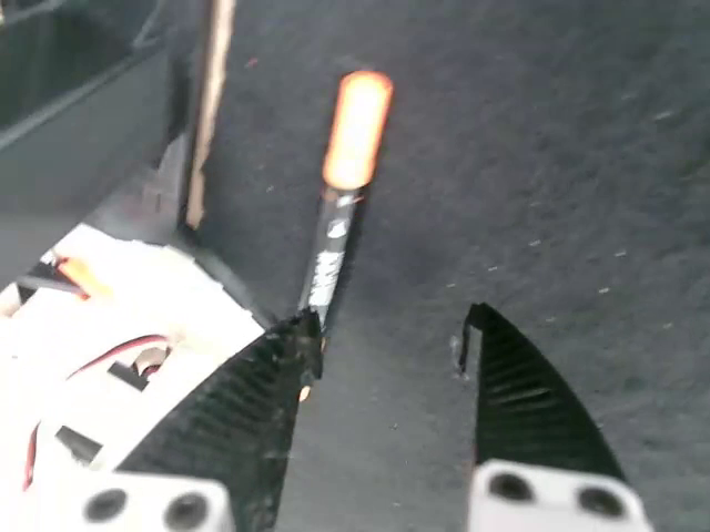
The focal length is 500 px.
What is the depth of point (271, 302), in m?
0.189
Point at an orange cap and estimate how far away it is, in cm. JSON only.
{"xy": [366, 91], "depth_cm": 11.3}
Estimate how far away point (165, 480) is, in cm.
8.0
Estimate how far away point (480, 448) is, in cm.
8.6
